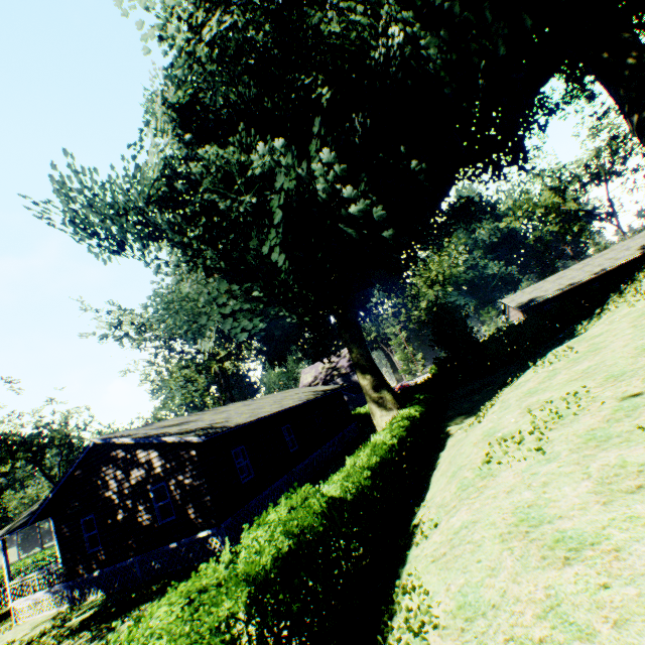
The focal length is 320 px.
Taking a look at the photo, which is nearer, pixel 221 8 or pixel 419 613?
pixel 419 613

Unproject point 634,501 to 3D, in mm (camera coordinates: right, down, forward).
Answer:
(3682, 2111, 3807)

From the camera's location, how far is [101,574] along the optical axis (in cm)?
1529

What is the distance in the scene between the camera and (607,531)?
3639 millimetres

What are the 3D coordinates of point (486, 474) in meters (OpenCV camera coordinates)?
(3.28, 3.04, 6.46)

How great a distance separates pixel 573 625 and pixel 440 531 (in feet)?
10.3

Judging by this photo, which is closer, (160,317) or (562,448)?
(562,448)

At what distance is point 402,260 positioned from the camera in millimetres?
16797

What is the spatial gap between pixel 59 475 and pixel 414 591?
60454 mm

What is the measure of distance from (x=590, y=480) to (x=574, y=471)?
306mm

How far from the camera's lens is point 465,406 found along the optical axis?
1923cm

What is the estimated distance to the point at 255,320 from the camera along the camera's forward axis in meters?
16.3

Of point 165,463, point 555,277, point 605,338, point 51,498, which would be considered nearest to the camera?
point 605,338

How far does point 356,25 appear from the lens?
11.4 meters

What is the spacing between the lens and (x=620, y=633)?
2.72m

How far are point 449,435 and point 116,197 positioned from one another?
55.2ft

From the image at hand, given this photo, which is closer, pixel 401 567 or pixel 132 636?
pixel 132 636

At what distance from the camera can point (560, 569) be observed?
3596 mm

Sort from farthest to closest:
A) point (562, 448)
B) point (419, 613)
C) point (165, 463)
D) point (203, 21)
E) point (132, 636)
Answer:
point (165, 463), point (203, 21), point (562, 448), point (419, 613), point (132, 636)

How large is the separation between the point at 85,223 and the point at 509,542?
16.5m

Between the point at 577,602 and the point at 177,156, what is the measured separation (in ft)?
55.1

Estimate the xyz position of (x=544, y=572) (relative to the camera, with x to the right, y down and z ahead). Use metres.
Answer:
(2.54, 2.87, 3.69)

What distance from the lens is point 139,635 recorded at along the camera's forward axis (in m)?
3.91
